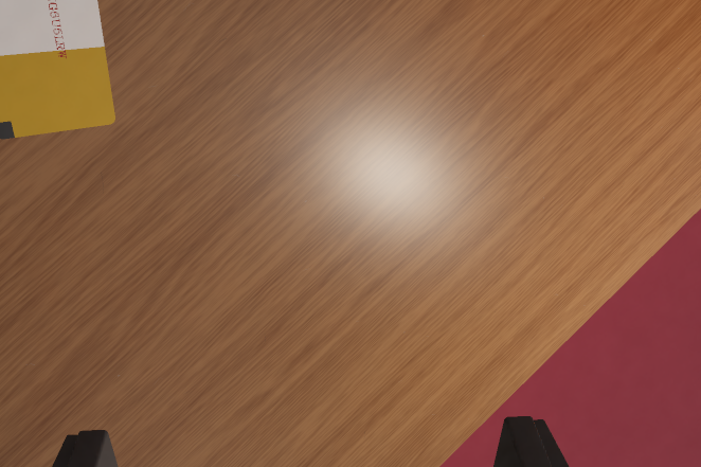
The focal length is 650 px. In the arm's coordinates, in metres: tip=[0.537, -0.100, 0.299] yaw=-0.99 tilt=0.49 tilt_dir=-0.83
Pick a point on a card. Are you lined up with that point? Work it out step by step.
Card: at (40, 65)
Where the gripper would land: (63, 127)
Gap right in the picture ≈ -0.003 m
Gap up in the picture ≈ 0.028 m
Picture right, in the arm's axes = (cos(yaw), sin(yaw)) = (cos(-0.99), sin(-0.99)) = (0.549, -0.836)
Picture up, in the arm's axes = (-sin(yaw), cos(yaw)) = (0.836, 0.549)
Move = gap right × picture right + gap up × picture up = -0.003 × (0.549, -0.836) + 0.028 × (0.836, 0.549) = (0.022, 0.018) m
Target = tip + move = (0.537, -0.100) + (0.022, 0.018) = (0.559, -0.082) m
Distance to move = √(0.022² + 0.018²) = 0.028 m
Lined up (within 0.02 m)? 0.028 ≥ 0.02, so no
